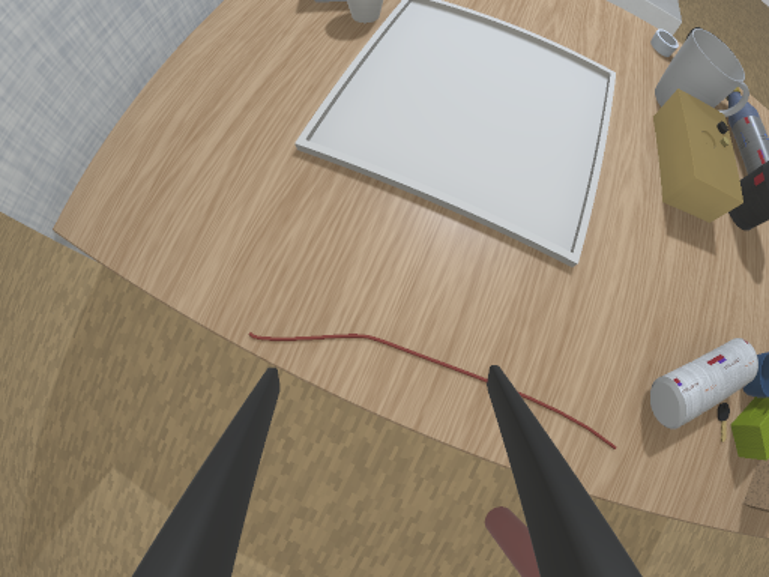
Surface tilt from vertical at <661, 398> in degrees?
0°.

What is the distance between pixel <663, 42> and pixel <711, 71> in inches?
6.9 inches.

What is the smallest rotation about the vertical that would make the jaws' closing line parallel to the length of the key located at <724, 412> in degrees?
90°.

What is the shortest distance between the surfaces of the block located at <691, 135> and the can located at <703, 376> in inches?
5.8 inches.

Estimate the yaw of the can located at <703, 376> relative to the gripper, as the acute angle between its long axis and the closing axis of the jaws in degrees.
13°.

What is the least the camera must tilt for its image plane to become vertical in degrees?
77°.

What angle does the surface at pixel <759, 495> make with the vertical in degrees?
0°.

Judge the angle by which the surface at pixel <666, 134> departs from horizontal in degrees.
90°.

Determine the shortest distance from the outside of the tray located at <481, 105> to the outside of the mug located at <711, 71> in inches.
2.8 inches.

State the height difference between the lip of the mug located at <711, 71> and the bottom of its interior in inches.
4.2 inches.

